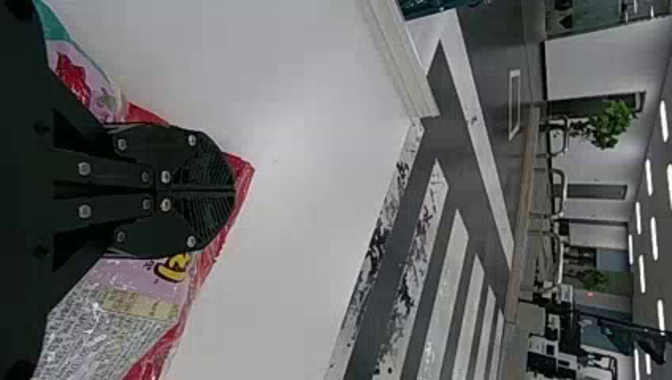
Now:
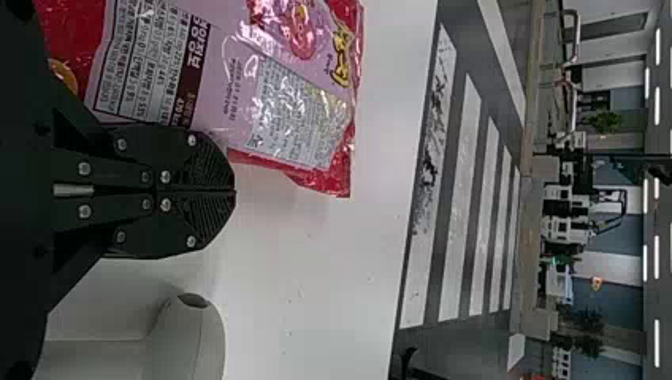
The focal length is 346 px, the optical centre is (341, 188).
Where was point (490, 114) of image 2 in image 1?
[477, 252]
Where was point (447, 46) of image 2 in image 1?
[440, 180]
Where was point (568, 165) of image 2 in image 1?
[554, 318]
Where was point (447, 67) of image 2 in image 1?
[437, 199]
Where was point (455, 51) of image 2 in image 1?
[447, 185]
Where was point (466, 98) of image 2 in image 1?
[453, 232]
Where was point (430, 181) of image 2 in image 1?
[403, 313]
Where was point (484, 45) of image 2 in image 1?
[476, 185]
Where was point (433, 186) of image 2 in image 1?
[406, 319]
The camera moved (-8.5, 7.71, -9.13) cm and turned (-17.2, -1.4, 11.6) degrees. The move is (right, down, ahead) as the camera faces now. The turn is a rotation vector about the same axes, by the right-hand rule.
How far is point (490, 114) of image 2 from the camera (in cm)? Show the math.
Match in image 1: (477, 252)
Lens distortion: small
Without the rotation = (477, 252) rotated by (17.2, 1.4, -11.6) degrees = (487, 118)
Shift in y = 118 − 114 = 4 px, too small to triangulate
Depth ≈ 400.2 cm
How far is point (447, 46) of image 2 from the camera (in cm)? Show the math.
Match in image 1: (440, 180)
Lens distortion: small
Without the rotation = (440, 180) rotated by (17.2, 1.4, -11.6) degrees = (441, 50)
Shift in x = 441 − 447 = -6 px, too small to triangulate
Depth ≈ 276.6 cm
